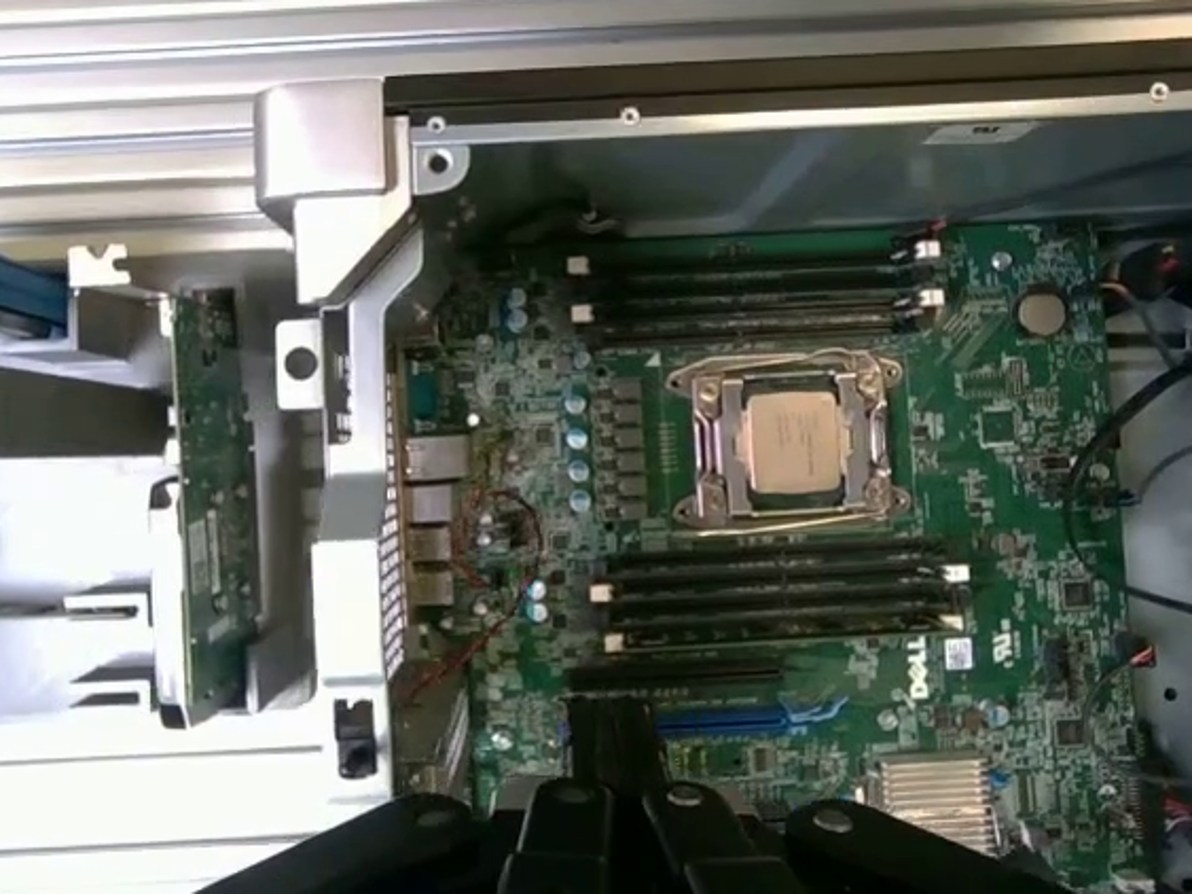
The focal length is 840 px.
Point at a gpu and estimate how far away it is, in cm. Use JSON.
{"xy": [210, 507], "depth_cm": 31.5}
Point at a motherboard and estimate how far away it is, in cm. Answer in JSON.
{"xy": [1004, 380], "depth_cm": 36.0}
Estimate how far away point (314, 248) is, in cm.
21.7
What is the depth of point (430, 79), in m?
0.215
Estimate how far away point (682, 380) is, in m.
0.361
